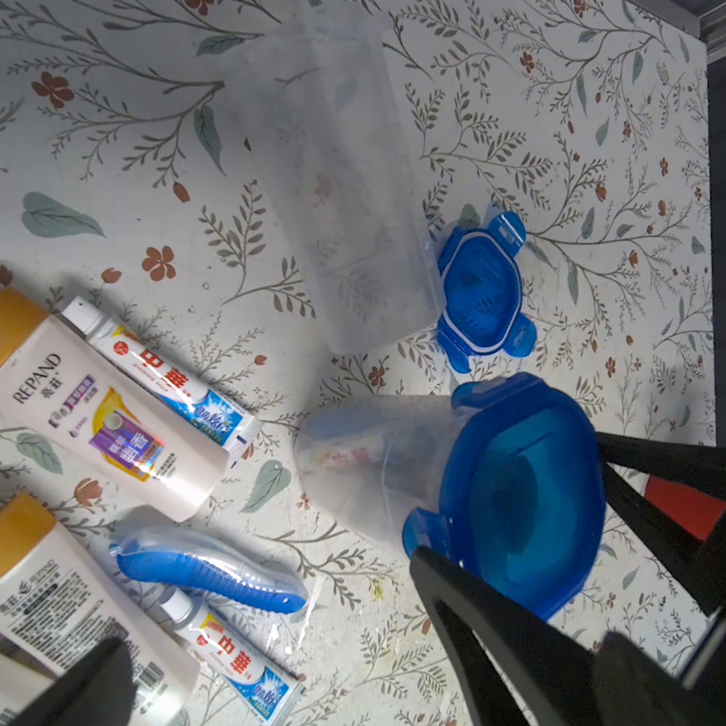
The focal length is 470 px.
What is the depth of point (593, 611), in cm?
44.0
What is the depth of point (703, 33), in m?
0.559
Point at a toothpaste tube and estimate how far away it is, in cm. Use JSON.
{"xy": [206, 409], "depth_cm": 24.2}
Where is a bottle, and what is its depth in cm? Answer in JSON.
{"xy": [18, 359], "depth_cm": 18.9}
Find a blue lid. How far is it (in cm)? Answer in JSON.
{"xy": [516, 523], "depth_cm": 17.1}
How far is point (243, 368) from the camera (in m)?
0.263
